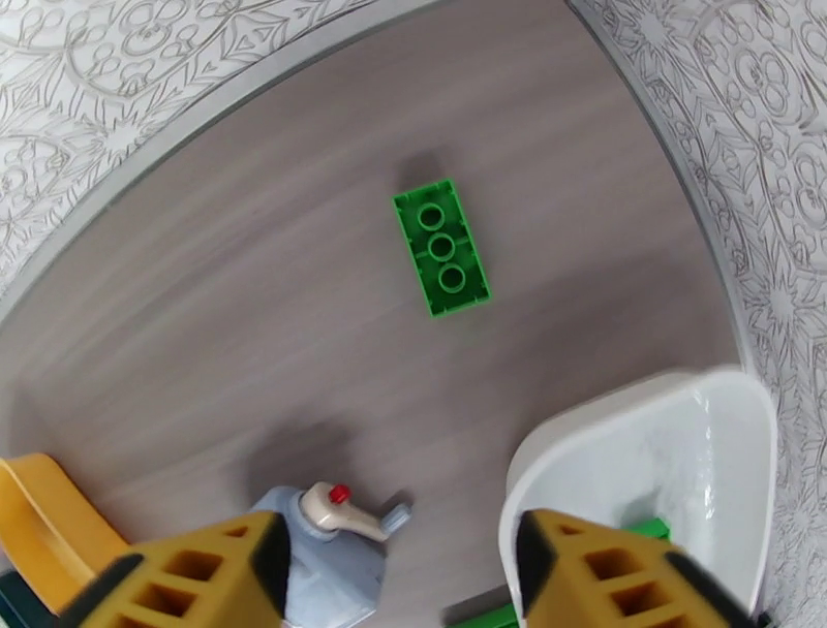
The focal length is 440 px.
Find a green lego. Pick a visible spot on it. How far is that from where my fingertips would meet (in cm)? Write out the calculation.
Where the fingertips would meet: pixel (419, 535), depth ≈ 9.0 cm
Green lego: pixel (429, 212), depth ≈ 21.3 cm
Ahead = object depth - fingertip depth = 21.3 - 9.0 = 12.3 cm
Right of the fingertips ≈ 0.8 cm
Down from the fingertips ≈ -10.3 cm
Straight-line distance = sqrt(ahead^2 + right^2 + down^2) = sqrt(12.3^2 + 0.8^2 + (-10.3)^2) = 16.1 cm
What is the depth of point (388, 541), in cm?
24.4
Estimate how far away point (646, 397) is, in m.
0.17
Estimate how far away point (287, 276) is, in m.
0.24
